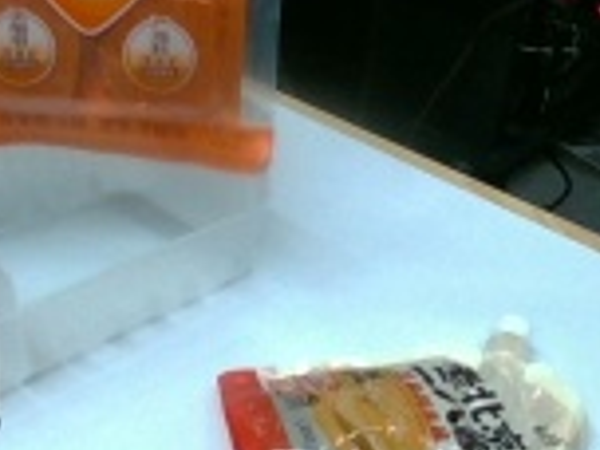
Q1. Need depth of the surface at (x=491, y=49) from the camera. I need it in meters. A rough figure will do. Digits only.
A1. 1.69

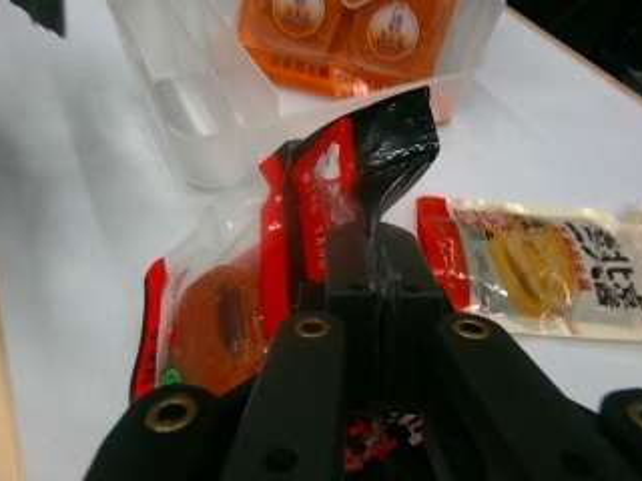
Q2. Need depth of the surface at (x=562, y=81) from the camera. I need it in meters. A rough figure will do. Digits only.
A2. 0.40

